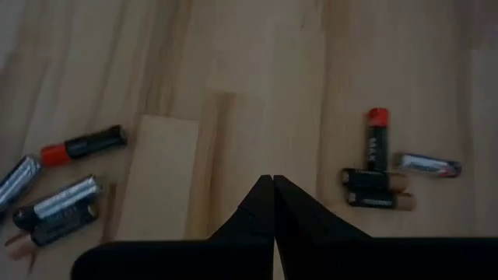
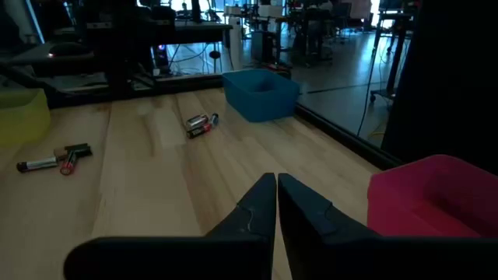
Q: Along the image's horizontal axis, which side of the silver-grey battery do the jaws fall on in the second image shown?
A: Right.
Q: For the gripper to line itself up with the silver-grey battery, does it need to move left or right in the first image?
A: Left.
